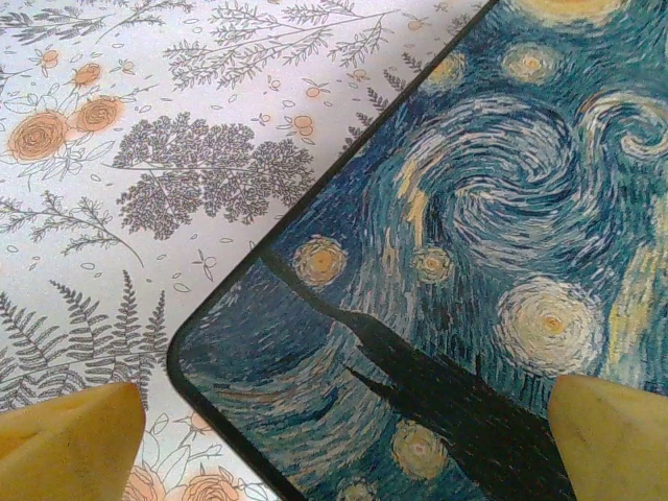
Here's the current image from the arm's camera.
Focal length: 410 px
Distance from the claw tips to the painted tin at pixel x=470, y=262 is estimated at 0.063 meters.
